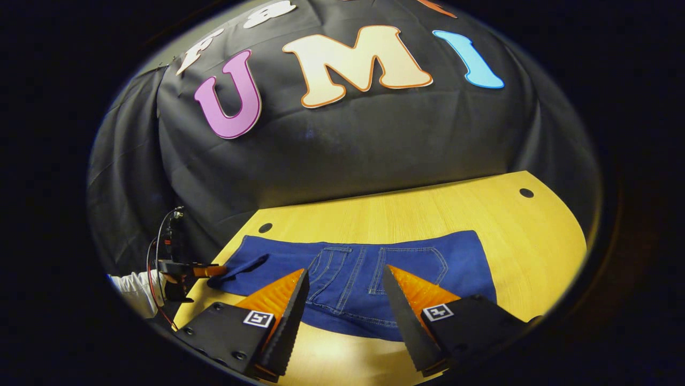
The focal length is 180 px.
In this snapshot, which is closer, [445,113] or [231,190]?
[445,113]

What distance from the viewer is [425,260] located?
0.25 meters

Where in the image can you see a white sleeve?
[134, 287]

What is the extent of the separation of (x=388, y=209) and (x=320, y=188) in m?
0.23

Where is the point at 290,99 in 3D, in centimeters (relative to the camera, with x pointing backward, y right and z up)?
(-38.2, -14.4, 30.2)

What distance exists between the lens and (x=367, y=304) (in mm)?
207

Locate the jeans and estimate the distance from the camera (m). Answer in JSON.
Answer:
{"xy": [342, 273], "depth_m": 0.279}

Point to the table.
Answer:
(535, 241)

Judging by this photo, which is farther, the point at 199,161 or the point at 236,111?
the point at 199,161

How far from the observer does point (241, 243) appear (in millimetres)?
479

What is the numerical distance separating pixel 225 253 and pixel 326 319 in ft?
1.60

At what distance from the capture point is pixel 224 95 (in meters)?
0.36

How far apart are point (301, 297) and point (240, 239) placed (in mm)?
546

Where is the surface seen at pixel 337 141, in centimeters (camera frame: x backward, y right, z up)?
(-44.5, -1.5, 17.2)

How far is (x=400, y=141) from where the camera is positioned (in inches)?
16.70

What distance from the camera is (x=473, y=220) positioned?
0.31m

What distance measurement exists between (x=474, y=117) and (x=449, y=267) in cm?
46.7

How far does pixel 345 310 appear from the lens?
0.21m

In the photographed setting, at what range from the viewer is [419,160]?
447mm

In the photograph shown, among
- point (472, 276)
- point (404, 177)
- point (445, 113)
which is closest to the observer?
point (472, 276)
